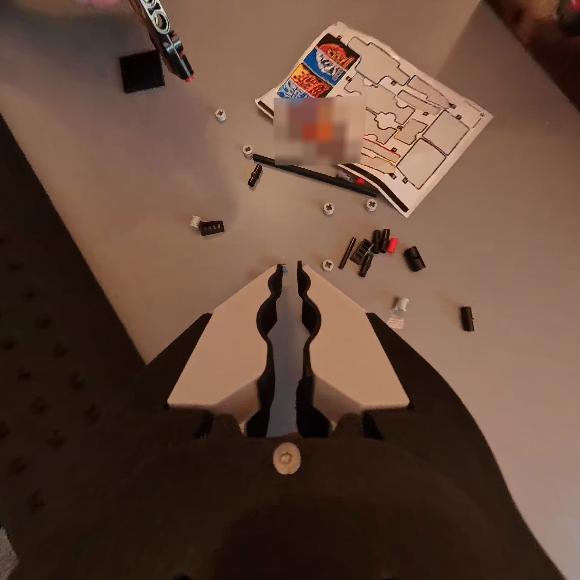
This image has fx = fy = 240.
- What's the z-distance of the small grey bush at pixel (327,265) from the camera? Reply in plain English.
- That's 168 mm.
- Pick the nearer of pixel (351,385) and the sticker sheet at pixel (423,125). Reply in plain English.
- pixel (351,385)
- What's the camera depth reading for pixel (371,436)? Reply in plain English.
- 61 mm or so.
